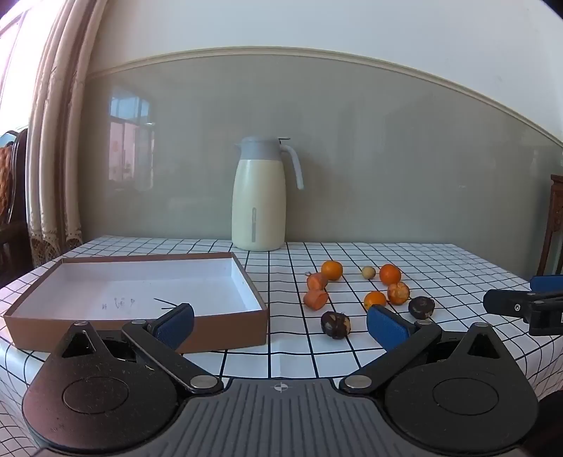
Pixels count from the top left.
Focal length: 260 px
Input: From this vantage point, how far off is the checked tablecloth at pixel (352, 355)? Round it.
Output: 27 cm
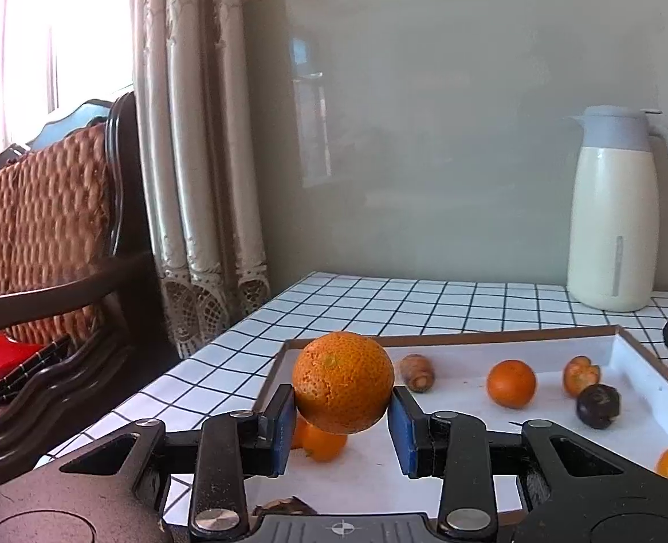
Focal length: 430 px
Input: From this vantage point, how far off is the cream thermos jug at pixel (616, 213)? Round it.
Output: 46 cm
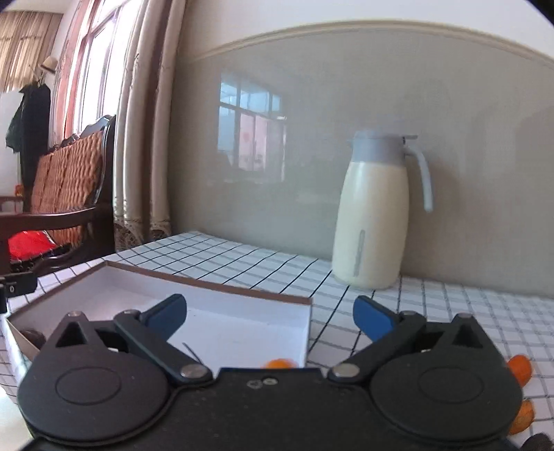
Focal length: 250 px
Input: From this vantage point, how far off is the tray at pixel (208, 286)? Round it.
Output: 33 cm
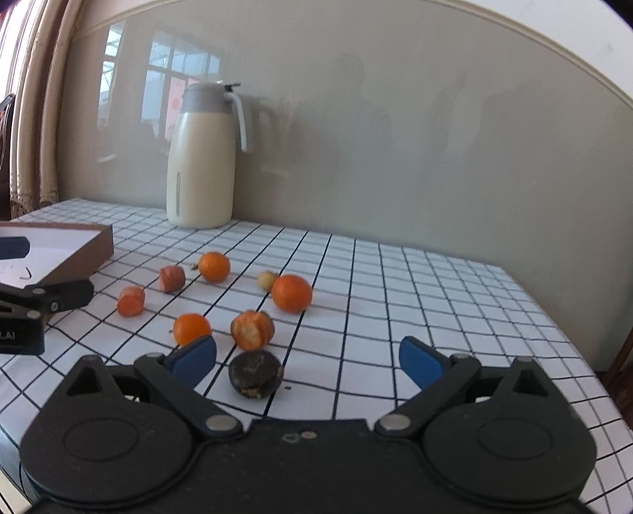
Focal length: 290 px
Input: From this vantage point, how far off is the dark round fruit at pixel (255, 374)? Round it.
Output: 19 cm
